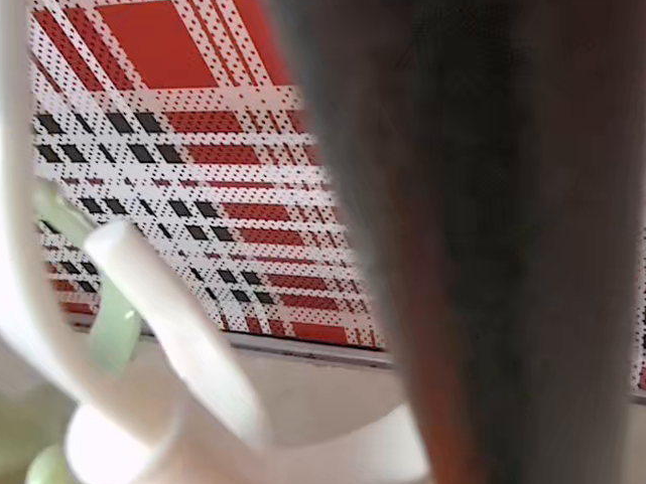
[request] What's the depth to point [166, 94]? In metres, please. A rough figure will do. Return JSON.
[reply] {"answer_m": 0.56}
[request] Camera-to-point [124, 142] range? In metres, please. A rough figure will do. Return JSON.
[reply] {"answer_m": 0.64}
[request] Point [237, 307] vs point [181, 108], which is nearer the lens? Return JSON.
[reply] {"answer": "point [181, 108]"}
